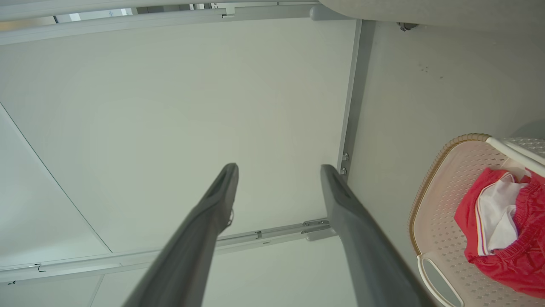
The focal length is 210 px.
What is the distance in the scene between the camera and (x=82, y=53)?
605mm

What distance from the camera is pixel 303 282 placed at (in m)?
0.87

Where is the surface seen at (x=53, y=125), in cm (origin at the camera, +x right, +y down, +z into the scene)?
(-75.1, -9.3, 69.3)

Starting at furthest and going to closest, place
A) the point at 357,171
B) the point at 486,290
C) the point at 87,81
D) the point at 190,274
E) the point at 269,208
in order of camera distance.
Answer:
the point at 269,208 → the point at 357,171 → the point at 87,81 → the point at 486,290 → the point at 190,274

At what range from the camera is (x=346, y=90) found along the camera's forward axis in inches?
31.14

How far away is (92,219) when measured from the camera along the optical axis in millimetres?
925

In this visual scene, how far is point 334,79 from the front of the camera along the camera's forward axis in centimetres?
76.3

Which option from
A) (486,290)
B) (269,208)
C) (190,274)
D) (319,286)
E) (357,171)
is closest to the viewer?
(190,274)

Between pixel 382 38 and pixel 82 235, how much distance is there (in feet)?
4.92

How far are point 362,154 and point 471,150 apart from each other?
0.55 m

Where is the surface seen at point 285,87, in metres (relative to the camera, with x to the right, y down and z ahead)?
(0.053, -0.235, 0.752)

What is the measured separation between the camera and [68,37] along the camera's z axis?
1.893ft

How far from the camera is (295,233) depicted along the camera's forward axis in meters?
1.08

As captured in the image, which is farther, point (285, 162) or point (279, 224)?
point (279, 224)

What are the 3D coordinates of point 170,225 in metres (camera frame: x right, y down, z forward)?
(-0.487, 0.354, 1.010)

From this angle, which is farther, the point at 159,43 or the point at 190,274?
the point at 159,43

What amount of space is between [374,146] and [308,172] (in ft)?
1.00

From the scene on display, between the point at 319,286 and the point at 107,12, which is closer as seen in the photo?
the point at 107,12

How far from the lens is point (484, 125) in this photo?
0.41m

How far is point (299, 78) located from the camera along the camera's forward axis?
743 millimetres

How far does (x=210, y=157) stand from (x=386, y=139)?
2.184 feet

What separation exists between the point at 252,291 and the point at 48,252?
1036mm

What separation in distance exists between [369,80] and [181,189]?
34.81 inches
